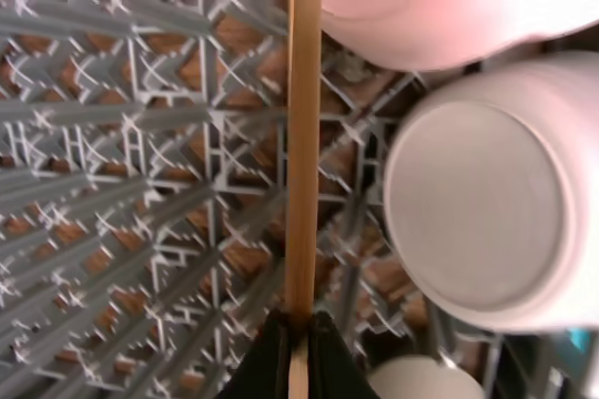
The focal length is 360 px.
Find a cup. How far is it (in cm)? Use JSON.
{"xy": [518, 170], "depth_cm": 11.6}
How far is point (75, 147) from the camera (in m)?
0.271
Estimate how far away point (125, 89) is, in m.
0.249
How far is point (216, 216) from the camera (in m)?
0.262
